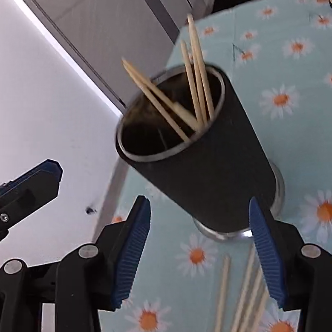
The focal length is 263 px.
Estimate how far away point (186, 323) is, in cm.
23.7
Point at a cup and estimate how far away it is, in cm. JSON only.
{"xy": [201, 162], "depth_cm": 18.2}
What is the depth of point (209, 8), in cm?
72.3
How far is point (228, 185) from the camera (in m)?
0.21
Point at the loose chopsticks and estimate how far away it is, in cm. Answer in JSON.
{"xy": [238, 322], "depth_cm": 21.5}
